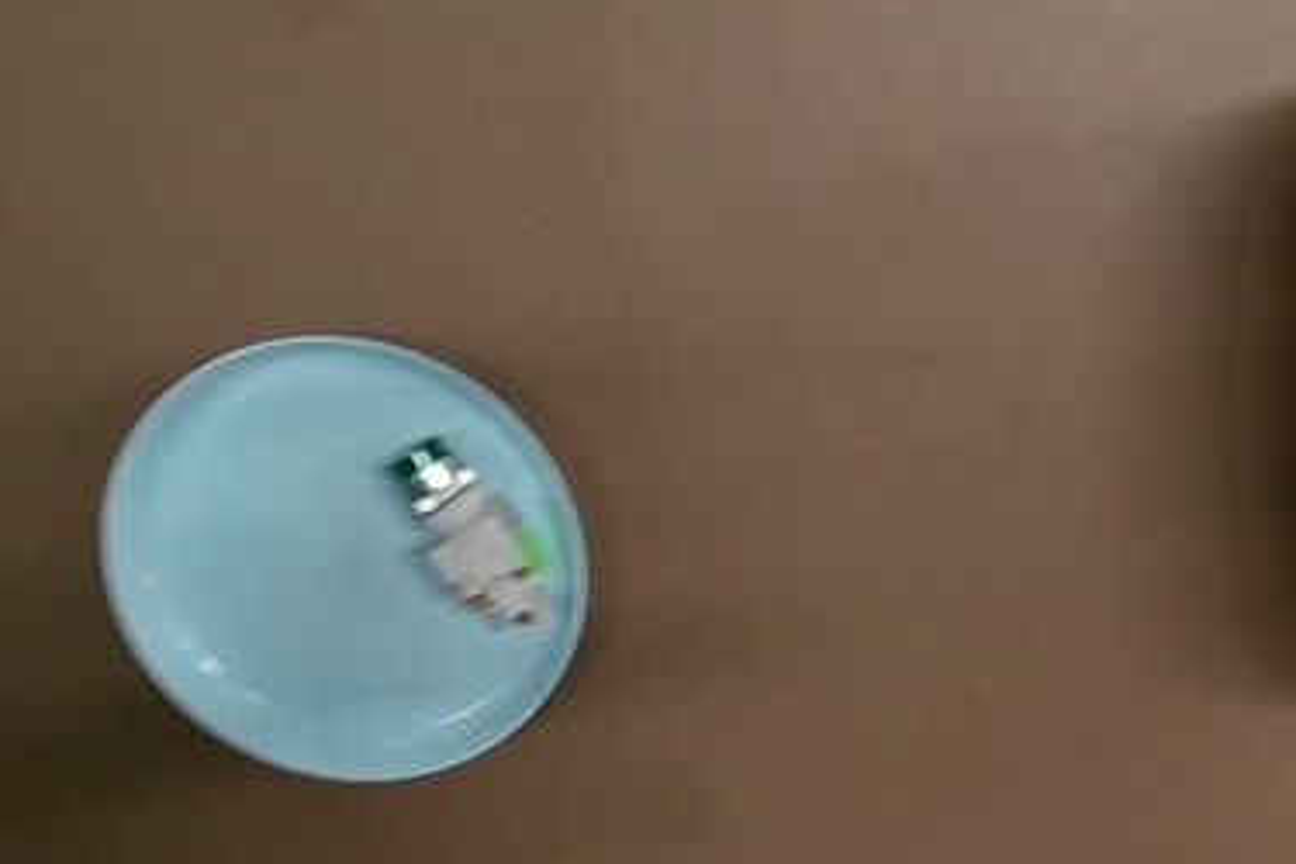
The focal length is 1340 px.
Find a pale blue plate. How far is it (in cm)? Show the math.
Pixel: (285, 609)
Endpoints: (101, 558), (582, 558)
Span in pixels = 582 - 101 = 481 px
Real span ≈ 18.6 cm
Depth = focal length * real span / span in pixels = 1340 * 18.6 / 481 = 51.8 cm
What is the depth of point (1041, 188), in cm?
50.7
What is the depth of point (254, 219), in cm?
49.1
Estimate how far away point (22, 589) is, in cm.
53.4
